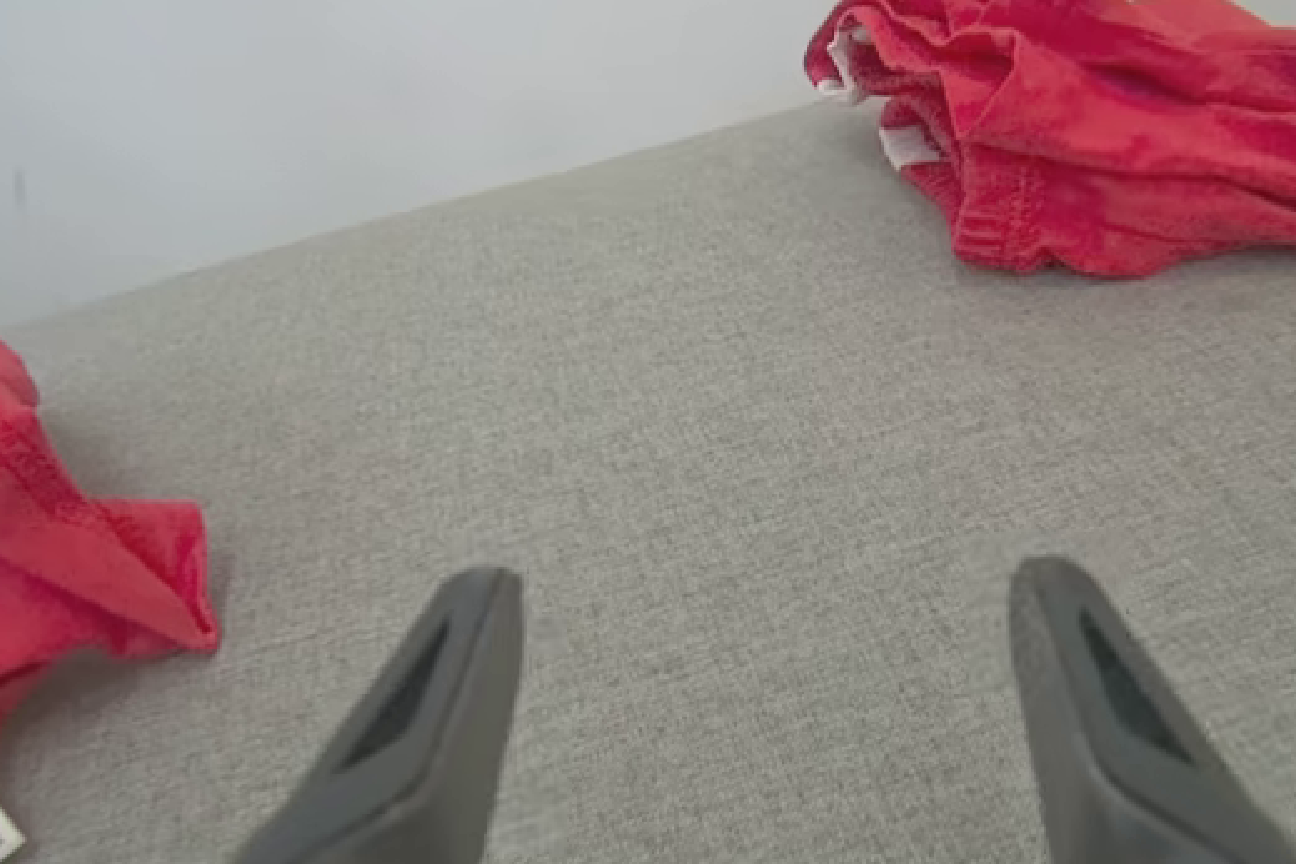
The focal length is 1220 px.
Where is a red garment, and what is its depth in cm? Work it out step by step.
Location: (1134, 133)
Edges: (1153, 269), (1252, 16)
Size in pixels = √((1252 − 1153)² + (269 − 16)²) = 272 px
True size ≈ 6.6 cm
Depth = focal length × true size / size in pixels = 1220 × 6.6 / 272 = 29.6 cm
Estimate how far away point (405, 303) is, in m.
0.347
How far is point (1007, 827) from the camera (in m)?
0.184
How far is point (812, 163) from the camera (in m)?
0.387
